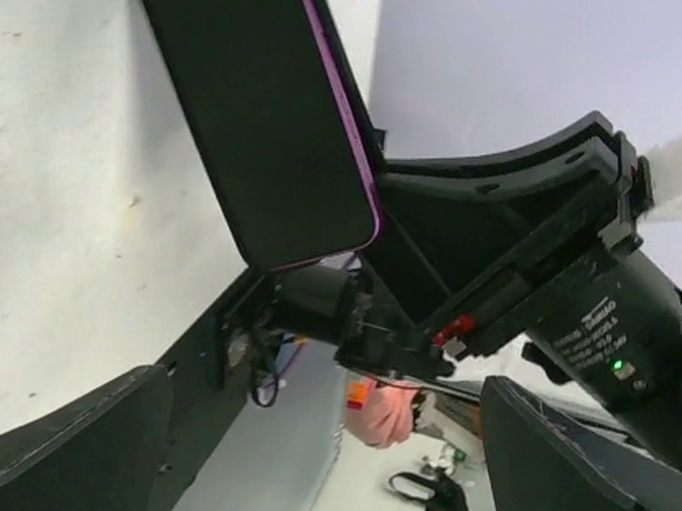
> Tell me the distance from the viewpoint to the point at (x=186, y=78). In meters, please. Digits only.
0.283
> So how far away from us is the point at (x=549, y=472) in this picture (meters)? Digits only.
0.099
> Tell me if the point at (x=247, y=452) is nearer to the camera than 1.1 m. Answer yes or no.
yes
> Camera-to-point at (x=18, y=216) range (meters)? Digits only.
0.246
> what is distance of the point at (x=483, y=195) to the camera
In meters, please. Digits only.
0.239
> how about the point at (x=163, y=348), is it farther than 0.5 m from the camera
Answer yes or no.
no
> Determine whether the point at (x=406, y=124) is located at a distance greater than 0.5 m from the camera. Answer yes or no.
yes
